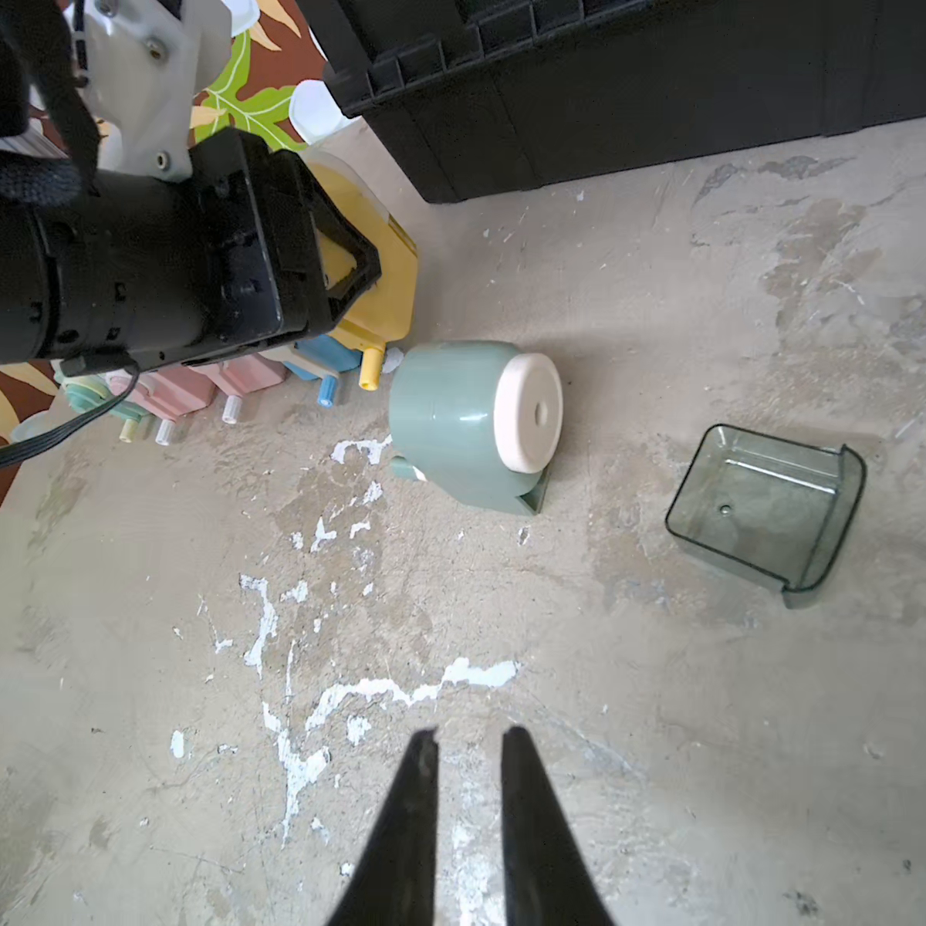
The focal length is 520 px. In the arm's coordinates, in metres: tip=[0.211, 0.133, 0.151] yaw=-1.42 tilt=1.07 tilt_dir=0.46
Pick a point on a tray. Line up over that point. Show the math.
Tray: at (765, 506)
Where the gripper would land: (641, 773)
Offset right in the picture ≈ 0.067 m
Offset up in the picture ≈ 0.093 m
Picture right, in the arm's axes = (cos(yaw), sin(yaw)) = (cos(-1.42), sin(-1.42)) = (0.150, -0.989)
Picture up, in the arm's axes = (-sin(yaw), cos(yaw)) = (0.989, 0.150)
Move = offset right × picture right + offset up × picture up = 0.067 × (0.150, -0.989) + 0.093 × (0.989, 0.150) = (0.102, -0.052) m
New position = tip + move = (0.211, 0.133) + (0.102, -0.052) = (0.313, 0.081) m
Length of the move = √(0.102² + (-0.052)²) = 0.114 m
Already lined up (within 0.02 m)? 0.114 ≥ 0.02, so no
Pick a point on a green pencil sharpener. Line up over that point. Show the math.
Green pencil sharpener: at (464, 425)
Where the gripper would land: (641, 773)
Offset right in the picture ≈ -0.037 m
Offset up in the picture ≈ 0.116 m
Picture right, in the arm's axes = (cos(yaw), sin(yaw)) = (cos(-1.42), sin(-1.42)) = (0.150, -0.989)
Picture up, in the arm's axes = (-sin(yaw), cos(yaw)) = (0.989, 0.150)
Move = offset right × picture right + offset up × picture up = -0.037 × (0.150, -0.989) + 0.116 × (0.989, 0.150) = (0.109, 0.054) m
New position = tip + move = (0.211, 0.133) + (0.109, 0.054) = (0.320, 0.187) m
Length of the move = √(0.109² + 0.054²) = 0.122 m
Already lined up (within 0.02 m)? 0.122 ≥ 0.02, so no
